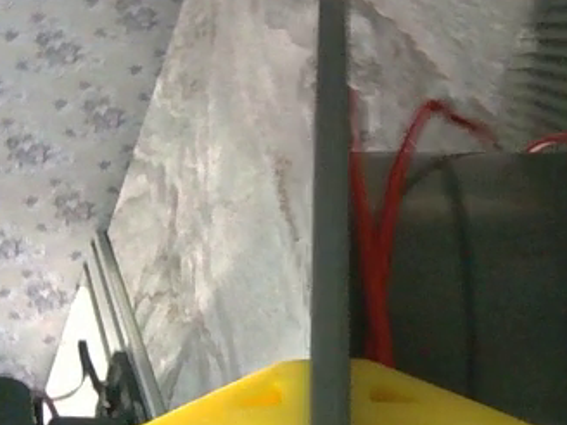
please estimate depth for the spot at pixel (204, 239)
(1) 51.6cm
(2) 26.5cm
1
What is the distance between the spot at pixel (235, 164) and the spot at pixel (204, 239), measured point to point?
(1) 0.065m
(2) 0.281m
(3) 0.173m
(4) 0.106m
1
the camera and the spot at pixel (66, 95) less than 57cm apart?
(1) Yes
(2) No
2
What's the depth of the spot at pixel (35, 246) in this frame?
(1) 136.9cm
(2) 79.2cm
2
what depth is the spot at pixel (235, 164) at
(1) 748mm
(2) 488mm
2
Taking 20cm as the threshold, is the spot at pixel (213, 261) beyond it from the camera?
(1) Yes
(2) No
1
